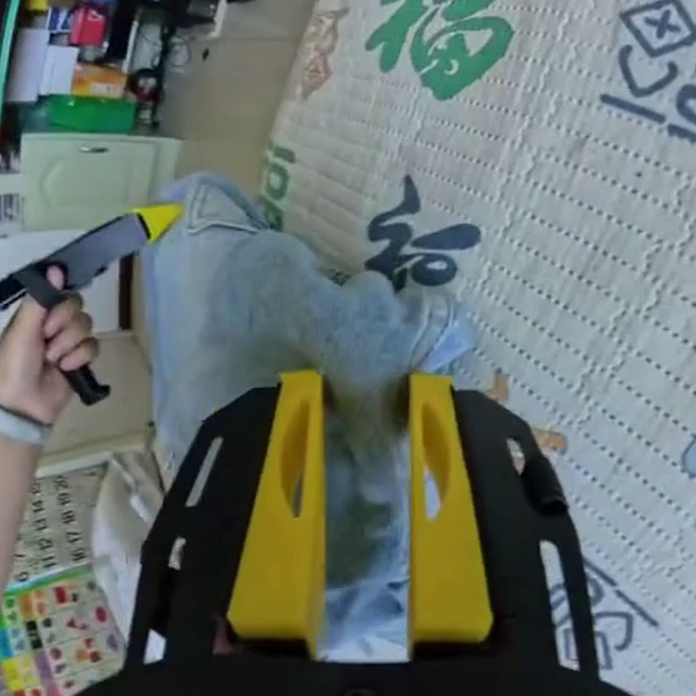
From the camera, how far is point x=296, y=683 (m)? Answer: 0.044
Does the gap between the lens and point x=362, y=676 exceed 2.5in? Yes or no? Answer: no
